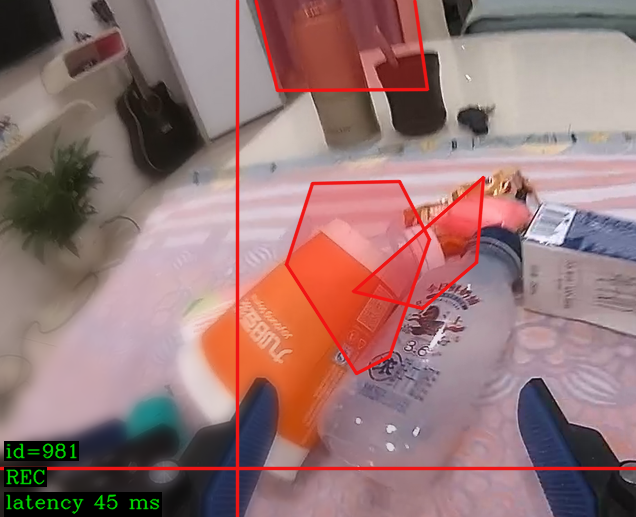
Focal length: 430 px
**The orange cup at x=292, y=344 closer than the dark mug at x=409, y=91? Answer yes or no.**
Yes.

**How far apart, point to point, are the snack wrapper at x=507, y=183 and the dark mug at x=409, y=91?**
My estimate is 20.3 centimetres.

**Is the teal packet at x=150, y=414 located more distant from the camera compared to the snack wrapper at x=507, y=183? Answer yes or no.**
No.

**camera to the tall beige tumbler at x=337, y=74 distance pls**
46.3 centimetres from the camera.

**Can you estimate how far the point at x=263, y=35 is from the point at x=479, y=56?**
Somewhere around 160.3 centimetres.

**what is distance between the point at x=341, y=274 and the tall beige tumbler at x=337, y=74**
Straight line: 34.3 centimetres.

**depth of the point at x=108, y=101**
Roughly 183.8 centimetres from the viewpoint.

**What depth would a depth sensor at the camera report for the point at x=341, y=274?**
Around 19.8 centimetres.

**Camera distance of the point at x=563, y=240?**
Somewhere near 19.2 centimetres.

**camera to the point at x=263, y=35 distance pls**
It's about 199.7 centimetres away.

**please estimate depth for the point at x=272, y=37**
Around 220.6 centimetres.

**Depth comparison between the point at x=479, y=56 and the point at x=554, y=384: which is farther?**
Looks like the point at x=479, y=56.

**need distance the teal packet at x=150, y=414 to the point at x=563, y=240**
That's roughly 25.4 centimetres.

